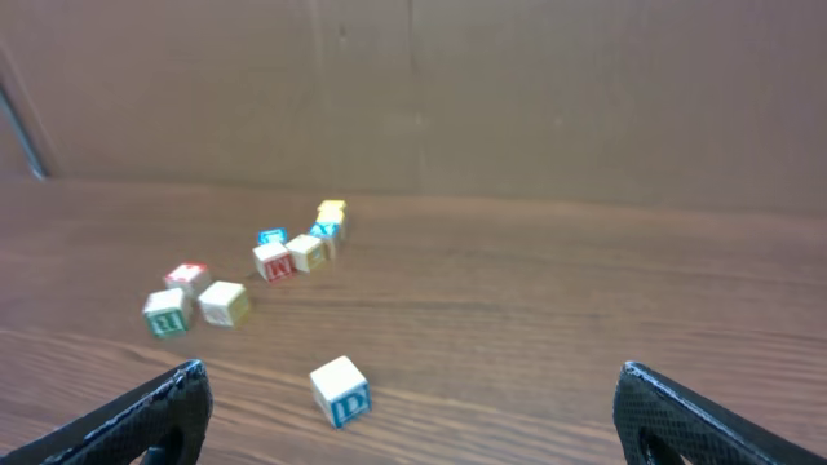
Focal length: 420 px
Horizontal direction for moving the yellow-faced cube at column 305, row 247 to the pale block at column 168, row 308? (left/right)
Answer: left
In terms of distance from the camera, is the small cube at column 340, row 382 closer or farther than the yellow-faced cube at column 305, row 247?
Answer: closer
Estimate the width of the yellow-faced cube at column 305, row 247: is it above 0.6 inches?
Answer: yes
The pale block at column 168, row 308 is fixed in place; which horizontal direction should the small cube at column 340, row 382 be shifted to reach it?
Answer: left
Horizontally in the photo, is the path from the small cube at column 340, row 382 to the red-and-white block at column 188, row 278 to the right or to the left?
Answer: left
